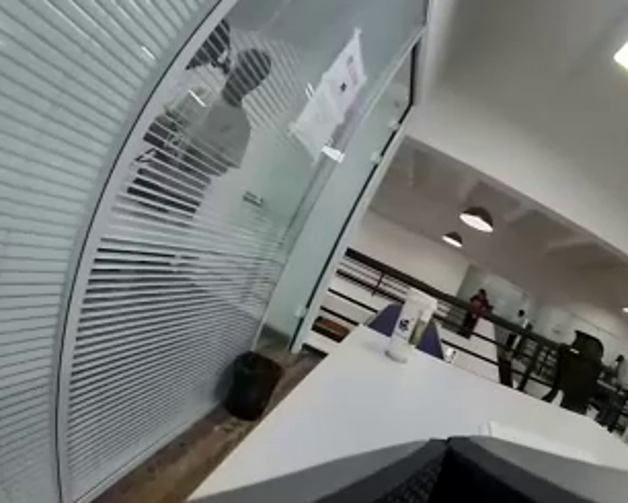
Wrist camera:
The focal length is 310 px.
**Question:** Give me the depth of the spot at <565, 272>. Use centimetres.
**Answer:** The spot at <565, 272> sits about 372 cm away.

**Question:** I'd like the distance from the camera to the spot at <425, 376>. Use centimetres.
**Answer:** The spot at <425, 376> sits about 71 cm away.

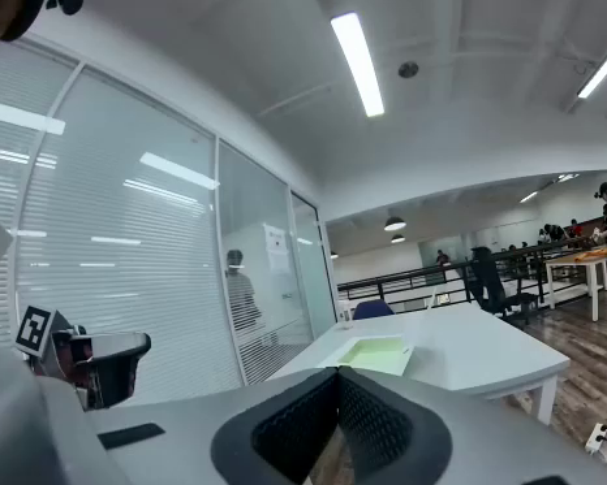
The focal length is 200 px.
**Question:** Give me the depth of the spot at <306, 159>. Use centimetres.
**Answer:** The spot at <306, 159> sits about 305 cm away.

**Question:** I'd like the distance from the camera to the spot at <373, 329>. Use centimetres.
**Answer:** The spot at <373, 329> sits about 104 cm away.

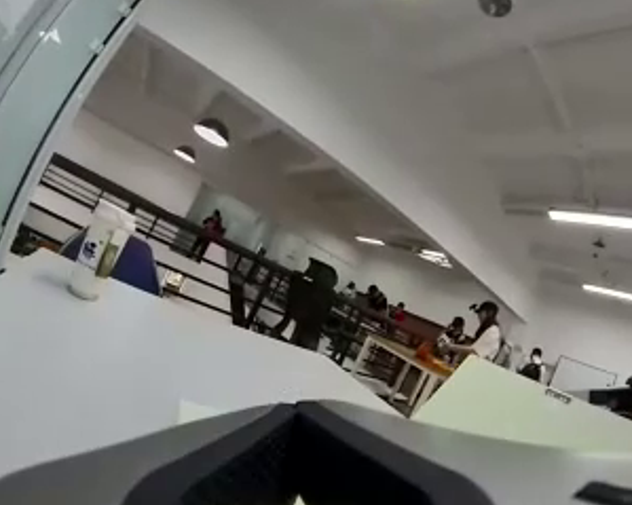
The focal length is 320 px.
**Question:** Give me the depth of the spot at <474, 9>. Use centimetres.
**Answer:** The spot at <474, 9> sits about 214 cm away.

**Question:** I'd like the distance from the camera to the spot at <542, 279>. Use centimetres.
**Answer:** The spot at <542, 279> sits about 563 cm away.

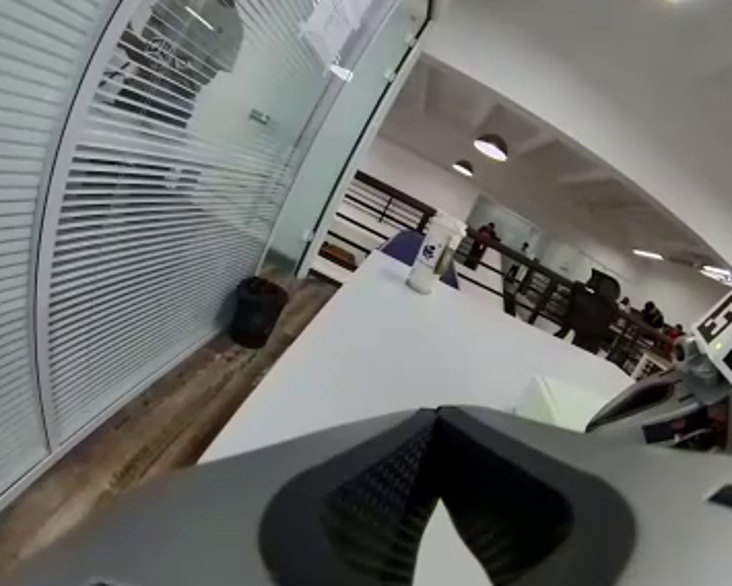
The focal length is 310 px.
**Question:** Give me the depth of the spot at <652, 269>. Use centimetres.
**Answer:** The spot at <652, 269> sits about 393 cm away.

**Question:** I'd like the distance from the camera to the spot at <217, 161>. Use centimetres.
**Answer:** The spot at <217, 161> sits about 81 cm away.

